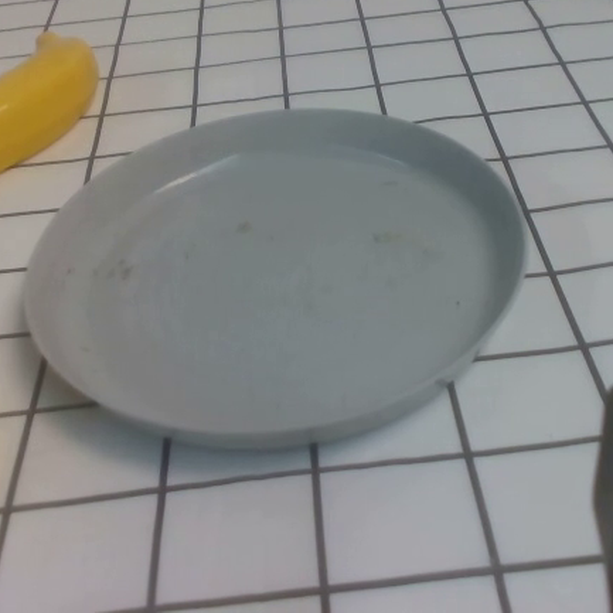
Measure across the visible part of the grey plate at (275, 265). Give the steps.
Real span: about 18.0 cm
Edges: (26, 279), (520, 279)
Span in pixels = 520 - 26 = 494 px
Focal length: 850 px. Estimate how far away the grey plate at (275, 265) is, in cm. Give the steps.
Distance from the camera = focal length * real span / span in pixels = 850 * 18.0 / 494 = 31.0 cm
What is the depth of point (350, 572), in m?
0.240
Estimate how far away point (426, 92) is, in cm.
42.9
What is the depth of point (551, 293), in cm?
31.7
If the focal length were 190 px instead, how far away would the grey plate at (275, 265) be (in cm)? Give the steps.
Distance from the camera = focal length * real span / span in pixels = 190 * 18.0 / 494 = 6.9 cm
